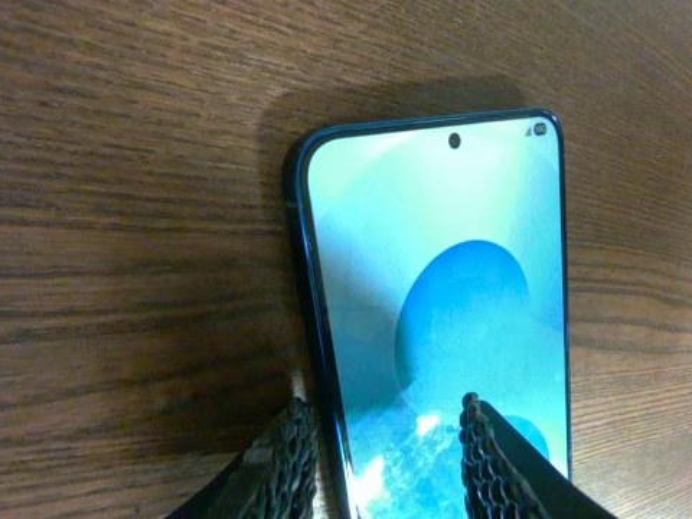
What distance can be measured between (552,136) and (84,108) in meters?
0.101

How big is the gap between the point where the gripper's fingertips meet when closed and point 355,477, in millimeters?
14

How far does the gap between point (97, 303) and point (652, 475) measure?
0.224 m

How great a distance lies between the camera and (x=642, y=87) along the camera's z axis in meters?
0.153

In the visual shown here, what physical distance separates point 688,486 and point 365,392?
21.8 centimetres

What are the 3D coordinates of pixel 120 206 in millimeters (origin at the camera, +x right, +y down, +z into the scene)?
(-37, -9, 80)

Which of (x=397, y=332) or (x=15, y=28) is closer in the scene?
(x=15, y=28)

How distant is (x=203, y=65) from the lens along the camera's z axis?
3.31 inches

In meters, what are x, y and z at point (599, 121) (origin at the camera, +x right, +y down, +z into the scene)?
(0.081, -0.044, 0.142)

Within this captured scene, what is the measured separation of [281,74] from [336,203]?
0.089 feet

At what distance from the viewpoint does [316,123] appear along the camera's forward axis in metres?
0.095

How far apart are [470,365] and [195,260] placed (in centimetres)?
6.7

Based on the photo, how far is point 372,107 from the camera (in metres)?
0.101

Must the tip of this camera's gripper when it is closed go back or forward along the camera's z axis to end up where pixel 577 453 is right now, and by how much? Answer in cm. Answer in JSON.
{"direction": "forward", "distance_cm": 6.3}

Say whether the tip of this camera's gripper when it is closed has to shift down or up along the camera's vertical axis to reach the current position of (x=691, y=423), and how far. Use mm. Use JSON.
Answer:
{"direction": "down", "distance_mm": 44}

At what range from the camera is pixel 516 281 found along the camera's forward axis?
11.4 cm

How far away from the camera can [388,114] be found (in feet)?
0.340

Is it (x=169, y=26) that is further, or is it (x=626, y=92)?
(x=626, y=92)

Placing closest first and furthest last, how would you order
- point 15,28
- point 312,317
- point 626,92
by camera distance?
point 15,28 → point 312,317 → point 626,92

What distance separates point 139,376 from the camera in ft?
0.278

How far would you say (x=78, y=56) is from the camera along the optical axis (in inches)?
2.96

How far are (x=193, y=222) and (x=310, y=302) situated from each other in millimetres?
25

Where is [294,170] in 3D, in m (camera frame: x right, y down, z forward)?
(-0.009, -0.016, 0.086)

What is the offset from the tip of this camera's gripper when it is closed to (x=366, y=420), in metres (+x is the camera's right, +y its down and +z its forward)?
(-0.004, 0.000, 0.003)

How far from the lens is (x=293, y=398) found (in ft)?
0.316

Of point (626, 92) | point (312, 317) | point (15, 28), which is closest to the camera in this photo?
point (15, 28)
